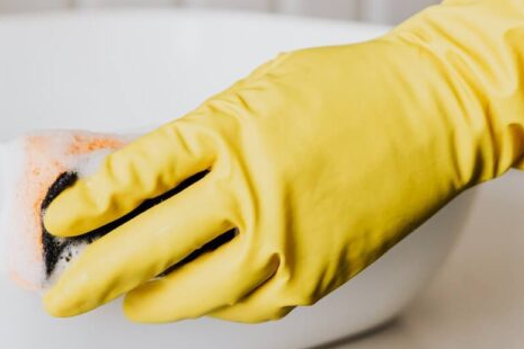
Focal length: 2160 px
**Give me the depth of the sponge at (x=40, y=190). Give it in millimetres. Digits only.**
874

